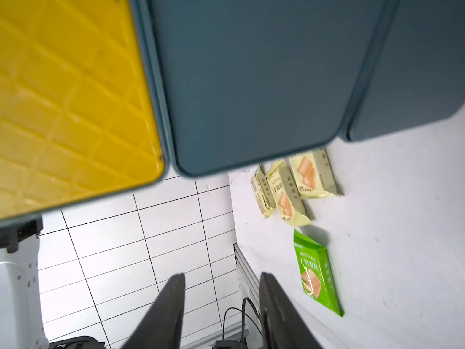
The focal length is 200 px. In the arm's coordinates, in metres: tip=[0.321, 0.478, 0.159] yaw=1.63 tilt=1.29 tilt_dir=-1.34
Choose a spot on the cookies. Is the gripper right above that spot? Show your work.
Cookies: pixel (313, 174)
Going straight down, the gripper lands at: (436, 220)
Gap right in the picture ≈ -0.087 m
Gap up in the picture ≈ -0.025 m, after correcting for the viewing angle (in raw pixels, the point is above the landing spot)
Picture right, in the arm's axes = (cos(yaw), sin(yaw)) = (cos(1.63), sin(1.63)) = (-0.059, 0.998)
Picture up, in the arm's axes = (-sin(yaw), cos(yaw)) = (-0.998, -0.059)
Move = gap right × picture right + gap up × picture up = -0.087 × (-0.059, 0.998) + (-0.025) × (-0.998, -0.059) = (0.030, -0.085) m
Target = tip + move = (0.321, 0.478) + (0.030, -0.085) = (0.351, 0.393) m
Distance to move = √(0.030² + (-0.085)²) = 0.090 m
Lined up (within 0.02 m)? 0.090 ≥ 0.02, so no
